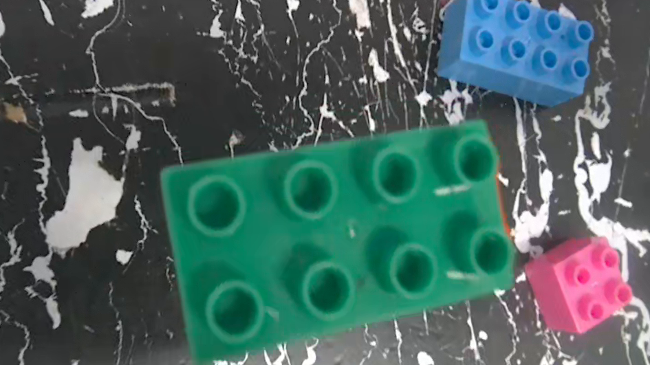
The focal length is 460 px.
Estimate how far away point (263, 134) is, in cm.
19.8
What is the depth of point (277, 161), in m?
0.080
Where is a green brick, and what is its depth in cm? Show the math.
Location: (336, 238)
Endpoints: (176, 267), (502, 210)
Span in the image = sqrt((502 - 176)**2 + (267 - 210)**2) = 331 px
Real span ~ 6.1 cm
Distance = focal length * real span / span in the image = 460 * 6.1 / 331 = 8.5 cm
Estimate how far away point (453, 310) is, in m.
0.214
